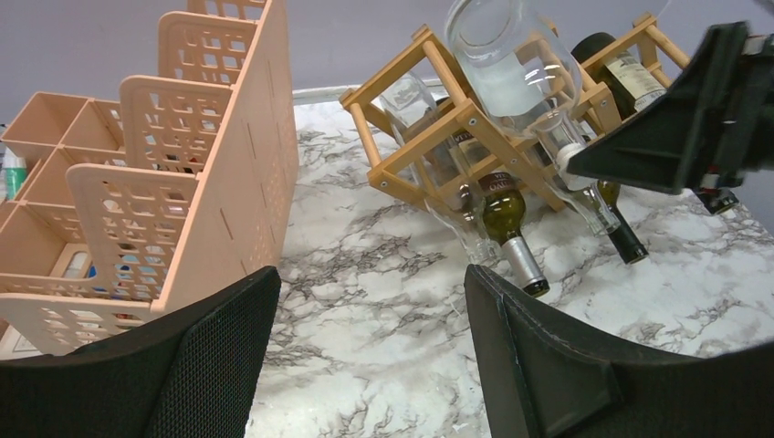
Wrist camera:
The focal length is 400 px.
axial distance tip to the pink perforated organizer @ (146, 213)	3.9 inches
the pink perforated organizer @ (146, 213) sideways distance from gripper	6.3 inches to the left
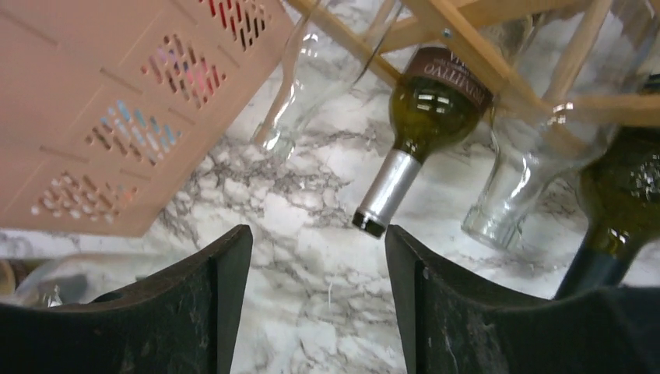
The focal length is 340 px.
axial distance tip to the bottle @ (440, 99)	5.0 inches
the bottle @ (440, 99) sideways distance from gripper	3.4 inches to the right
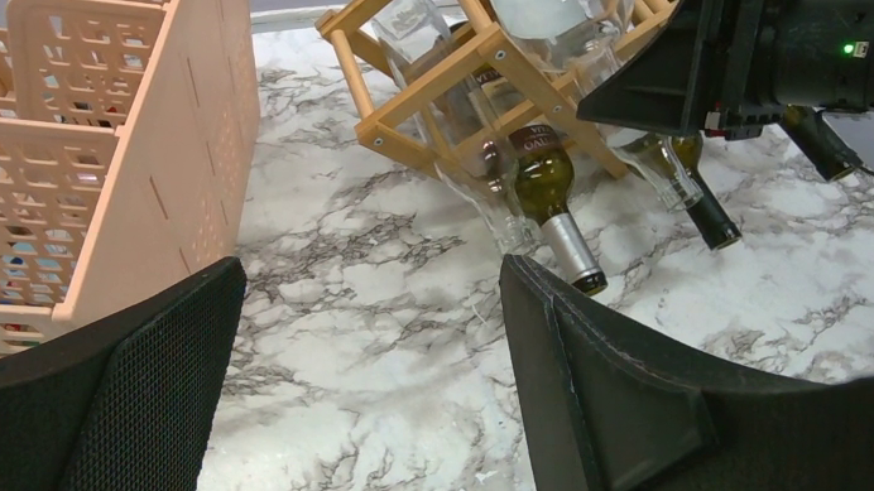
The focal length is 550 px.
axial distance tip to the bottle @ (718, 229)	8.1 inches
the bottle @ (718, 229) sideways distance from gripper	11.6 inches to the right
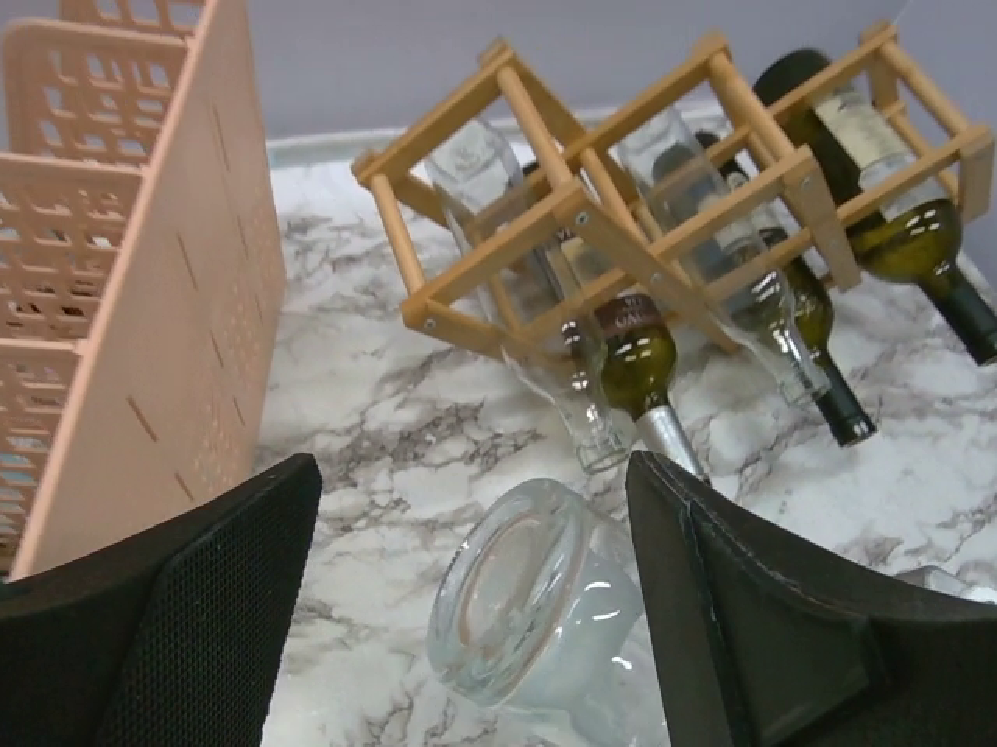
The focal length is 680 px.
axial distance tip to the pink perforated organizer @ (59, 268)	6.1 inches
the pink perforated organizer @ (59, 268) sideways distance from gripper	7.7 inches to the left
